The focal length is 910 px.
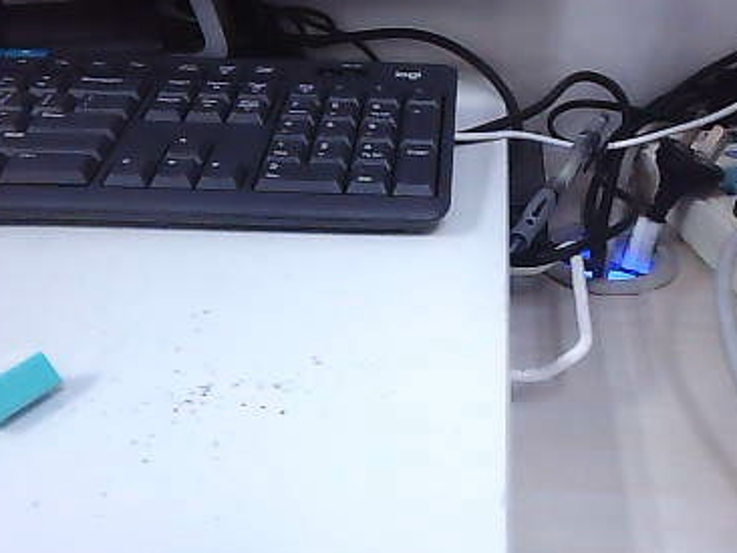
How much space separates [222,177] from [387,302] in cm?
9.9

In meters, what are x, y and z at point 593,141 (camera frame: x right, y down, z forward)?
(0.119, -0.072, 0.480)

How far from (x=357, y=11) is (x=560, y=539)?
0.373 metres

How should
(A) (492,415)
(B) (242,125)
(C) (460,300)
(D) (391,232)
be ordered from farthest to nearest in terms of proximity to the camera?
(B) (242,125) > (D) (391,232) > (C) (460,300) > (A) (492,415)

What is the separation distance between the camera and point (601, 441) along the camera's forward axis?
0.357 metres

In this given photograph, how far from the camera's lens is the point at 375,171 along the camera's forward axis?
1.281 ft

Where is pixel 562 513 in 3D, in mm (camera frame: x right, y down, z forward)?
(70, 86, 323)

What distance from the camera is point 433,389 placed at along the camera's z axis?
29.5 centimetres

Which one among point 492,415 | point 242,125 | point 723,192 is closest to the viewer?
point 492,415

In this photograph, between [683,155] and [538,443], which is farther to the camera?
[683,155]

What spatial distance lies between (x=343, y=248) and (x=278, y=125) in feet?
0.264

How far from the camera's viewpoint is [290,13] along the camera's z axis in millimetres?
570

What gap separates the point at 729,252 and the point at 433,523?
208mm

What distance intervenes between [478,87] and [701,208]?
0.495 feet

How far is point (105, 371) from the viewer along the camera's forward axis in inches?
12.11

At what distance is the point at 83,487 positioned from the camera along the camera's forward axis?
260 mm

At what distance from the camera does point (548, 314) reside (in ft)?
1.404

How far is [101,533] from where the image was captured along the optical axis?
0.805 ft

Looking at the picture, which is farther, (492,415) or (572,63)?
(572,63)

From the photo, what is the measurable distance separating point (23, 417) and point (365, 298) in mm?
123

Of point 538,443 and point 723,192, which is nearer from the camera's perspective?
point 538,443

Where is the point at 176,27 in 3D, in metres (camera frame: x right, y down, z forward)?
(-0.113, -0.148, 0.562)

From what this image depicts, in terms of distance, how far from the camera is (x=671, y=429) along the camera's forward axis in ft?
1.188
